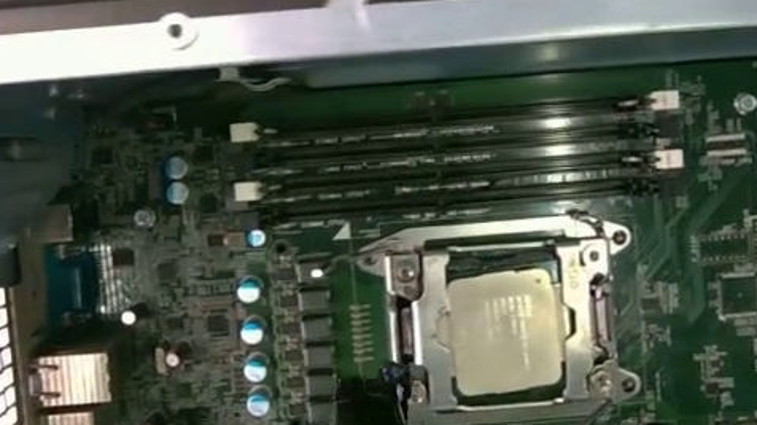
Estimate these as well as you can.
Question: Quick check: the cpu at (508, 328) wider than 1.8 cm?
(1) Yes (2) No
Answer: (1)

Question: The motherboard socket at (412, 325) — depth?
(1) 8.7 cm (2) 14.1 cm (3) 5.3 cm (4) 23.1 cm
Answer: (4)

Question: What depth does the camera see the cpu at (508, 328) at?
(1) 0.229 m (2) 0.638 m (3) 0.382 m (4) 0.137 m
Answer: (1)

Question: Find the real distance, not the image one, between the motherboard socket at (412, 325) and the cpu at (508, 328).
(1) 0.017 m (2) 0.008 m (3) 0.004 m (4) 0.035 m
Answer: (4)

